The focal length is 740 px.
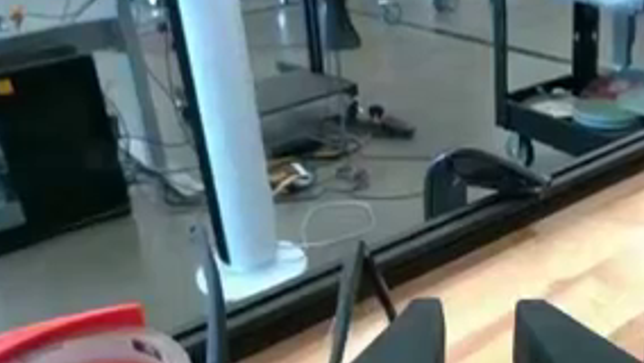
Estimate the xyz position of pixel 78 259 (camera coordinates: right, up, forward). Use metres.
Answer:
(-0.773, -0.254, 2.470)

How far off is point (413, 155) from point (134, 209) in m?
1.030

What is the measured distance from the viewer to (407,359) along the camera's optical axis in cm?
8.1

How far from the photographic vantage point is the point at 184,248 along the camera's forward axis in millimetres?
2433

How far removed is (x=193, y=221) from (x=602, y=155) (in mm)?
2196

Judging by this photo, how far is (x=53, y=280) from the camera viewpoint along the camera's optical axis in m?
2.369

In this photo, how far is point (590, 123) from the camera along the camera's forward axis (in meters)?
1.891

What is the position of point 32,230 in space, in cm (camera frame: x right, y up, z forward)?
(-98.7, -17.1, 267.6)

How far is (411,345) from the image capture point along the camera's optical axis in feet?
0.281

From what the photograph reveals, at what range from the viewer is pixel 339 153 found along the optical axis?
9.209ft

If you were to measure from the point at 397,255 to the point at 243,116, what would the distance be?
62.10 inches

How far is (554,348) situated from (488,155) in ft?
1.276

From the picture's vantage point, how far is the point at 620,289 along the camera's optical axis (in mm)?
382

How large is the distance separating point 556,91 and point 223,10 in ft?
3.353

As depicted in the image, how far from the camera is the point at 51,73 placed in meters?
2.544

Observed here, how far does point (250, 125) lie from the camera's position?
198.4 centimetres

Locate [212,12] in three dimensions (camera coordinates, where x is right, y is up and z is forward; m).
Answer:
(-0.256, 0.405, 1.822)

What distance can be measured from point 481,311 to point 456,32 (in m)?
3.717
